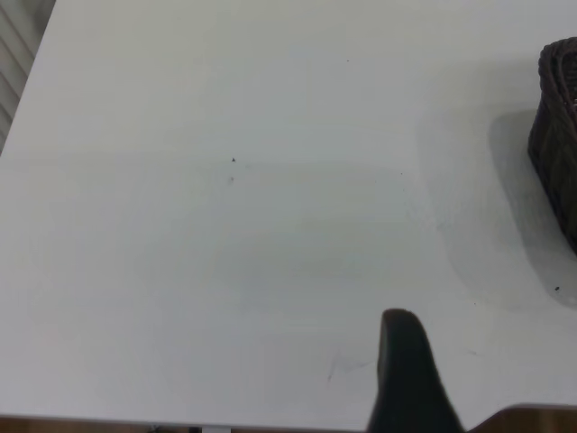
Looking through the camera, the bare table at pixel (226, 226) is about 477 millimeters away.
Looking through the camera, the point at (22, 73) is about 767 millimeters away.
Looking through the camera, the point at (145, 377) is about 417 millimeters away.
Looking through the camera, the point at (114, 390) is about 413 millimeters away.
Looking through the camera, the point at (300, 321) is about 436 millimeters away.
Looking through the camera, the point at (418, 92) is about 548 millimeters away.
